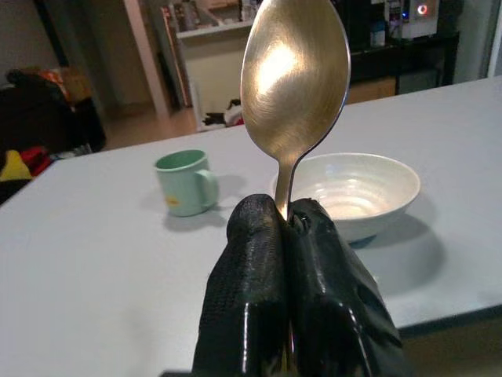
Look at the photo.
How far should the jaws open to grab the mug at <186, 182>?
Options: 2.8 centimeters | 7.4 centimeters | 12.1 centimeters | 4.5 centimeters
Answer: 7.4 centimeters
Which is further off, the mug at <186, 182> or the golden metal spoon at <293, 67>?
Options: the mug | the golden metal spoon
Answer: the mug
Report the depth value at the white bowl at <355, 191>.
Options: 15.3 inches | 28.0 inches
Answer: 15.3 inches
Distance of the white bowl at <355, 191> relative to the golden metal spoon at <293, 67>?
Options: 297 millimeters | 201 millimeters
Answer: 297 millimeters
